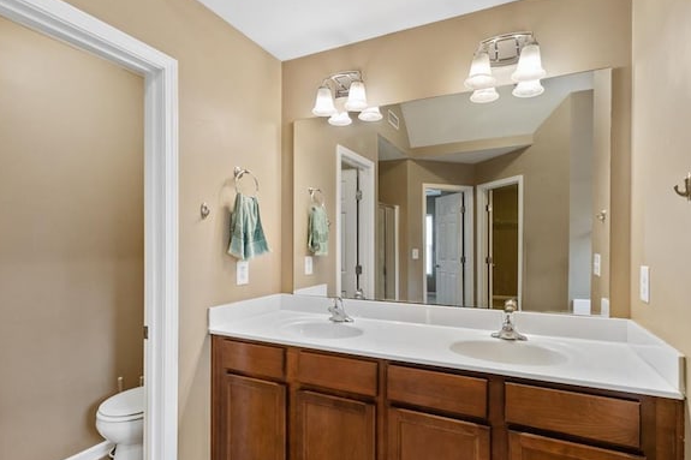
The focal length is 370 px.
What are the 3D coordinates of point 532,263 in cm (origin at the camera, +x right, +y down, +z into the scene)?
(89, 16, 170)

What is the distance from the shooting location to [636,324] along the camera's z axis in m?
1.36

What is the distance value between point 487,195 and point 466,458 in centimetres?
119

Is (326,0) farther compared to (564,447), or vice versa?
(326,0)

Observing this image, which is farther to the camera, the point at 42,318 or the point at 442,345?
the point at 42,318

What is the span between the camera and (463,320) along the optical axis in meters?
1.76

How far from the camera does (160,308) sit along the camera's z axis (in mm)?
1568

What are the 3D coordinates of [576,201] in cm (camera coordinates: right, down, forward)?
(103, -13, 160)

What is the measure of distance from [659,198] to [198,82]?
6.21 ft

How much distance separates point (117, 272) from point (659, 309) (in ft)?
9.07

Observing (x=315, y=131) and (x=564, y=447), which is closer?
(x=564, y=447)

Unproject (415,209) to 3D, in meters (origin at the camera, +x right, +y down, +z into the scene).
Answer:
(0.39, -0.11, 2.01)

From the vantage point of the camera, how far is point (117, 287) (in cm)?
237

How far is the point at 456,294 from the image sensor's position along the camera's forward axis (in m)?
1.83

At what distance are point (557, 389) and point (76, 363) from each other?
2453 millimetres

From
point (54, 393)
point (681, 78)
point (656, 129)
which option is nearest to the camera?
point (681, 78)

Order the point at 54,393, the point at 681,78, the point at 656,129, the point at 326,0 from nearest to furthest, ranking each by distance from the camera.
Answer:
the point at 681,78 → the point at 656,129 → the point at 326,0 → the point at 54,393

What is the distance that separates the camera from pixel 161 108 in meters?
1.58

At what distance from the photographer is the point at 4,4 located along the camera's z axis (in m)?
1.12

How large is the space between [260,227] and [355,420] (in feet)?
3.52

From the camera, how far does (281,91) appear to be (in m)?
2.30

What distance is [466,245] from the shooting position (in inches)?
74.8

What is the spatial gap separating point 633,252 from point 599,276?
0.17 m
